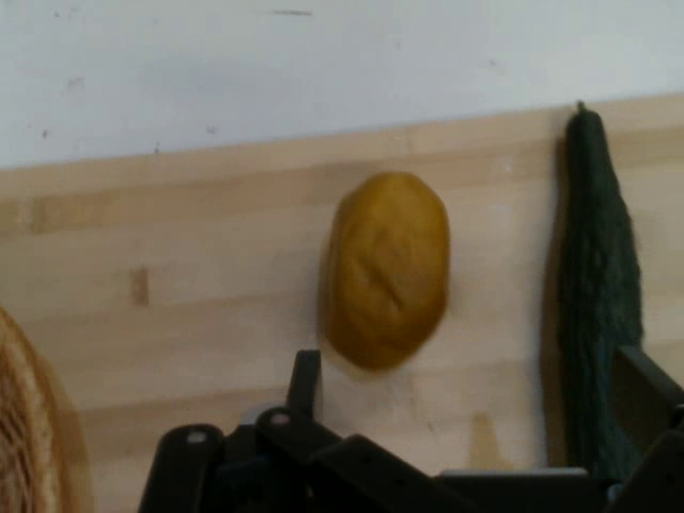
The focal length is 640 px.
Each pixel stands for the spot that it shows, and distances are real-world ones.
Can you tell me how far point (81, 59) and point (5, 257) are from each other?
131 mm

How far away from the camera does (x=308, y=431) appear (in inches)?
4.86

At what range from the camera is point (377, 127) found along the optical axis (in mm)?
364

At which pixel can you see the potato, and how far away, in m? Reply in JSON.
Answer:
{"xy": [388, 266], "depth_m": 0.268}

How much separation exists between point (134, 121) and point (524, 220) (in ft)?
0.733

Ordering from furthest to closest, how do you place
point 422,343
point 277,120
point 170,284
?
1. point 277,120
2. point 170,284
3. point 422,343

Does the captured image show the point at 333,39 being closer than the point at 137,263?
No

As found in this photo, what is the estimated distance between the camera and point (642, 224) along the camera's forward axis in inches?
13.02

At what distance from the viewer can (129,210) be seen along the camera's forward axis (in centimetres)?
34.4

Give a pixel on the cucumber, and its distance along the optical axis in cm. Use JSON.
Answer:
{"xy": [599, 290], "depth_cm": 28.3}

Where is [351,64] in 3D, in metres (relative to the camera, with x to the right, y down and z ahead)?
(0.005, -0.113, 0.382)

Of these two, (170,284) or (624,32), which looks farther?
(624,32)

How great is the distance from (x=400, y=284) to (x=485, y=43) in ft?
0.630

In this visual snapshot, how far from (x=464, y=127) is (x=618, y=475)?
19.2 cm

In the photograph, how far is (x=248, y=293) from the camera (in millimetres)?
323

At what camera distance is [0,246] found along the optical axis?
1.107ft

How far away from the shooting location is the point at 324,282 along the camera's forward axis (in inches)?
12.75

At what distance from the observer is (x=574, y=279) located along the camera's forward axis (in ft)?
0.962

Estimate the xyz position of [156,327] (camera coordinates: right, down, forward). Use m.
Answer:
(-0.091, 0.035, 0.318)
